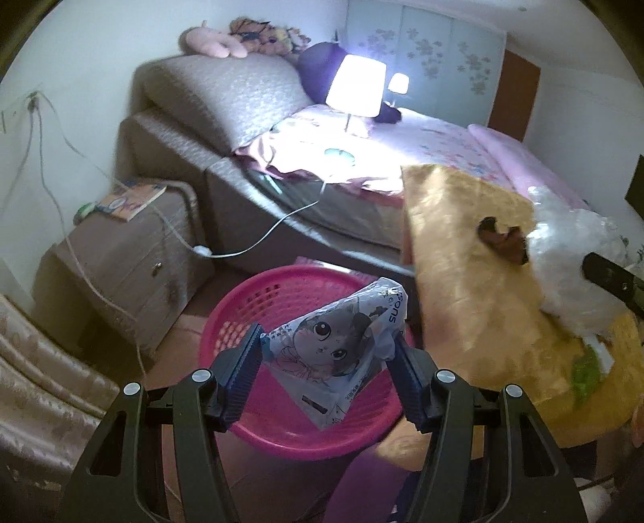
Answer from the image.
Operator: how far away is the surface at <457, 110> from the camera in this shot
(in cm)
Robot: The camera is 258.5 centimeters from the surface at <457, 110>.
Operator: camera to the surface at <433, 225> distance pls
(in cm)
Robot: 31.3 centimeters or so.
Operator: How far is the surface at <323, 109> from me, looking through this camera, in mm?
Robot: Roughly 1062 millimeters from the viewpoint.
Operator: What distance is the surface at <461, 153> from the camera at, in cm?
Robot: It's roughly 106.4 centimeters from the lens.
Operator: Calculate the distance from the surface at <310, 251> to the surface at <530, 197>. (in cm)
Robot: Close to 87.9 centimeters.
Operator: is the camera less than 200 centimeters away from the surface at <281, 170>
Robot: yes
